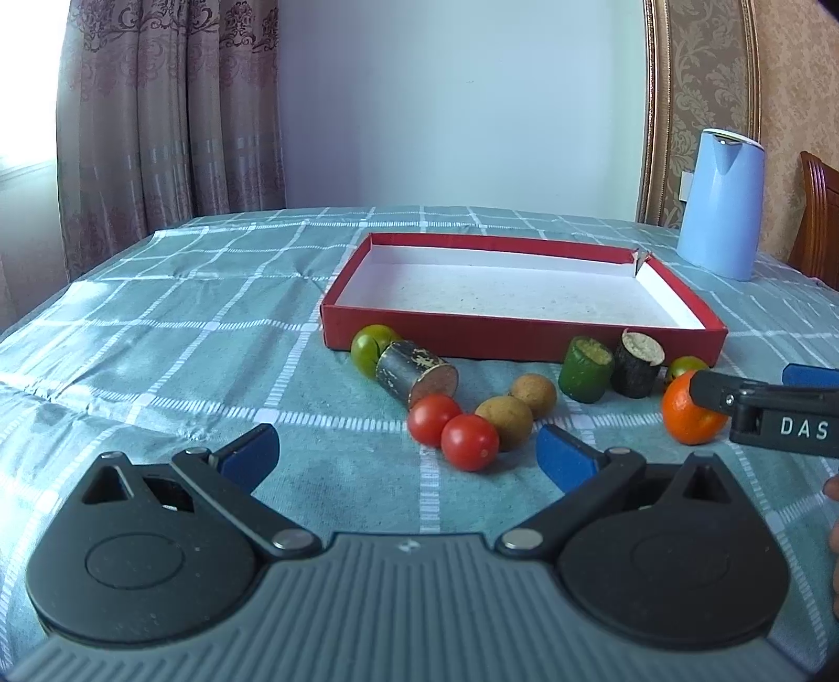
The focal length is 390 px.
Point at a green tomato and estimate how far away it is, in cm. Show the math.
Pixel: (371, 342)
Opposite edges: (356, 367), (386, 326)
Size in pixels = √((386 − 356)² + (367 − 326)²) = 51 px
Actual size ≈ 3.1 cm
Distance from the camera = focal length × actual size ÷ size in pixels = 390 × 3.1 ÷ 51 = 23.7 cm
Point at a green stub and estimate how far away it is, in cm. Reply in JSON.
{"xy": [590, 363], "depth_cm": 21.1}
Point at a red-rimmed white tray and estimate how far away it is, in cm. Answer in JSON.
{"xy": [479, 297], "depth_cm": 34.5}
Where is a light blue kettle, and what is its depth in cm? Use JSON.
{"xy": [721, 223], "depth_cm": 43.6}
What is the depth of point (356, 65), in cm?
106.1
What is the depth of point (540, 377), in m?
0.21
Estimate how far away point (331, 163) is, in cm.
125.2
